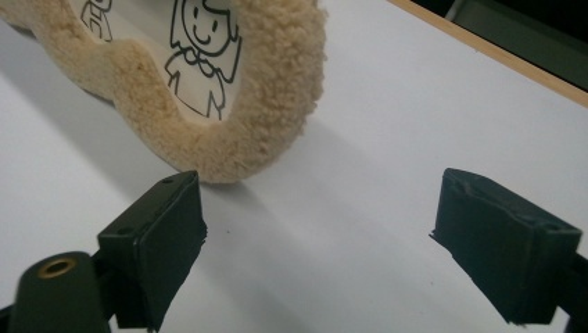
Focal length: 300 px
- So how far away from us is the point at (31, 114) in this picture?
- Approx. 17.1cm
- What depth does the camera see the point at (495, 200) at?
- Approx. 7.3cm
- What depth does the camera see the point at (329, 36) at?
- Approx. 30.1cm
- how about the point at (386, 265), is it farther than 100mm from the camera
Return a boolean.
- True
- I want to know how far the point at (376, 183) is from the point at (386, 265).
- Approx. 5.5cm
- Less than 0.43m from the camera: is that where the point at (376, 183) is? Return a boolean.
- True
